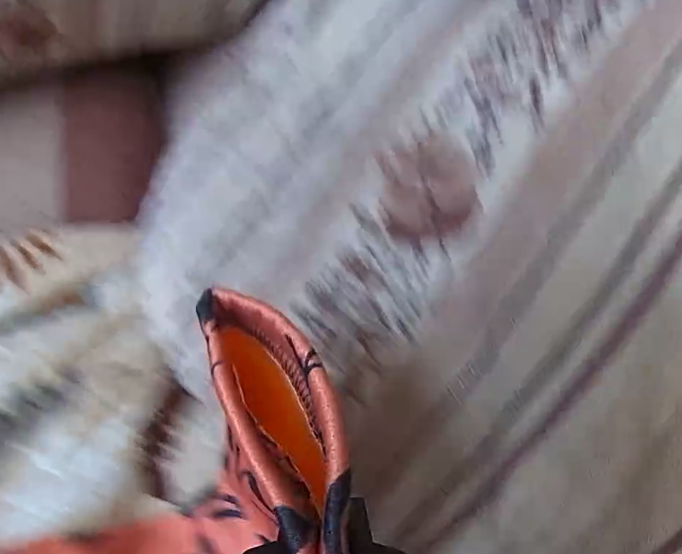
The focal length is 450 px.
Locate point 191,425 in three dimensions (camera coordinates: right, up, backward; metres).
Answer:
(-0.091, -0.088, -0.254)

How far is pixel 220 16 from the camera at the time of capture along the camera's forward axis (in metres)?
0.32

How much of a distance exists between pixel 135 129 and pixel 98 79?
67 millimetres

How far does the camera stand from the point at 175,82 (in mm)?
399

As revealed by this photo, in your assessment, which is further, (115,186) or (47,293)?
(115,186)

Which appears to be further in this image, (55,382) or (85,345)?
(85,345)

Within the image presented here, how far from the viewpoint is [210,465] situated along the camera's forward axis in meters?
0.23

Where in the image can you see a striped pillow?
(643, 238)

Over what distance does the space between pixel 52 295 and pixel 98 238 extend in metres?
0.06

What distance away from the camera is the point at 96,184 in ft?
1.19

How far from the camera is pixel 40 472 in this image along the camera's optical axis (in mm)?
203

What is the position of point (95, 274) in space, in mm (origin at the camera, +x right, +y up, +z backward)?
(-197, 11, -331)

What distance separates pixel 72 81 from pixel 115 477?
1.146ft

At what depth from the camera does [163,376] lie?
0.29 meters

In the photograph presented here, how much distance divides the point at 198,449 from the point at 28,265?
0.21 metres

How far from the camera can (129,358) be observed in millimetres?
295

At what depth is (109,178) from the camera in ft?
1.21

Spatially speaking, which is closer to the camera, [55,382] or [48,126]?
[55,382]
